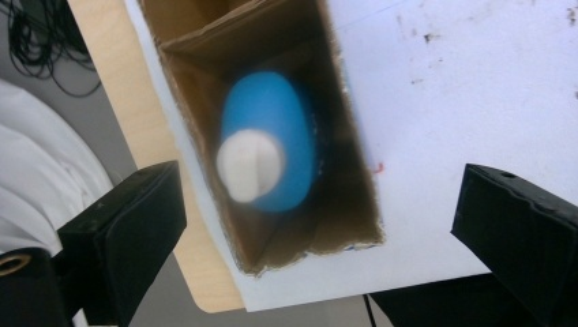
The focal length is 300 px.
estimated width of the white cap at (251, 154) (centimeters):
3.2
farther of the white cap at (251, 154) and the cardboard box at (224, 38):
cardboard box
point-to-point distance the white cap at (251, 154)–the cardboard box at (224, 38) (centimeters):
9.4
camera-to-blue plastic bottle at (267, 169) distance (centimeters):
13.5
